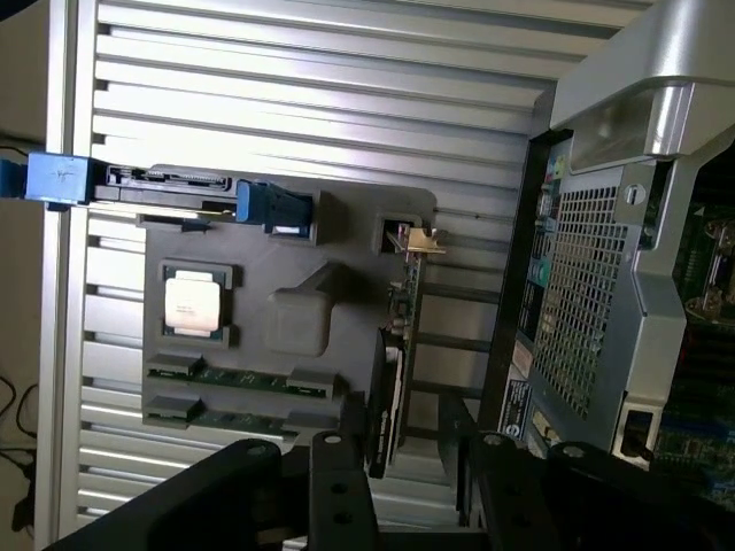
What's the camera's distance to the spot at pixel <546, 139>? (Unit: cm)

About 30.3 centimeters from the camera.

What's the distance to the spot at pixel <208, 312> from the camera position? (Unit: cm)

34.1 centimeters or so.

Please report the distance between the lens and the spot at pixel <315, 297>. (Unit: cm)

That's 21.0 centimeters.

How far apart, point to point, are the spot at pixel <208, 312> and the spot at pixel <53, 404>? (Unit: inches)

About 6.9 inches.

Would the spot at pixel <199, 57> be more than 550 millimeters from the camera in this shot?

No

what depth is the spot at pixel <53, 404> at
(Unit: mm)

It's roughly 383 millimeters from the lens.

